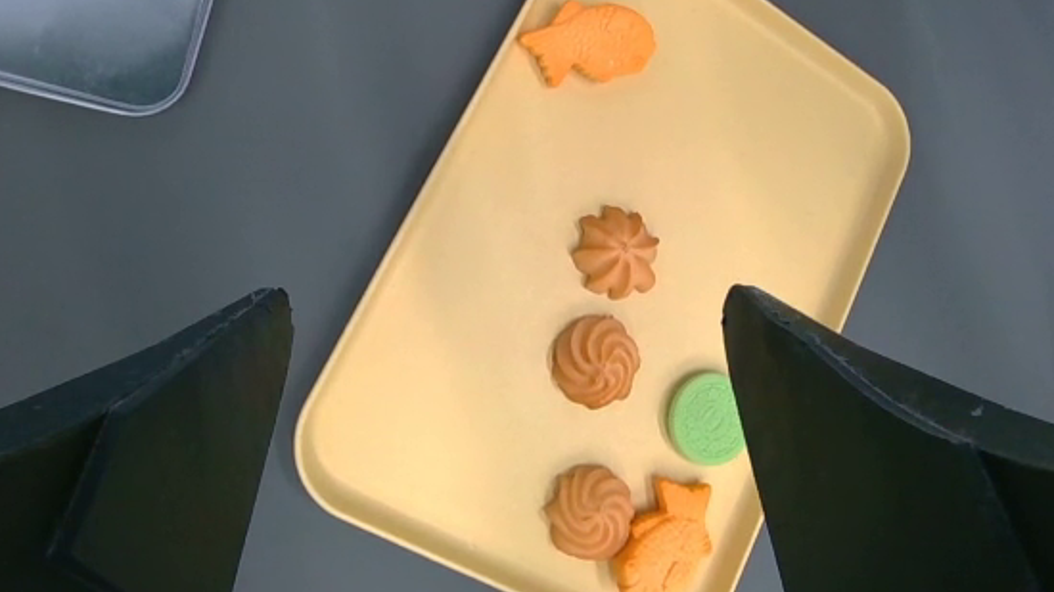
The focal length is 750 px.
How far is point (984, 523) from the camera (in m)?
0.07
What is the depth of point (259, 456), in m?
0.13
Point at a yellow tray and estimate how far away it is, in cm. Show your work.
Position in the image: (752, 146)
Endpoints: (479, 580), (767, 2)
Span in pixels = sqrt((767 - 479)**2 + (580 - 2)**2) = 646 px
Real span ~ 30.7 cm
Distance = focal length * real span / span in pixels = 750 * 30.7 / 646 = 35.6 cm
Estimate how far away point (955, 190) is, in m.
0.42
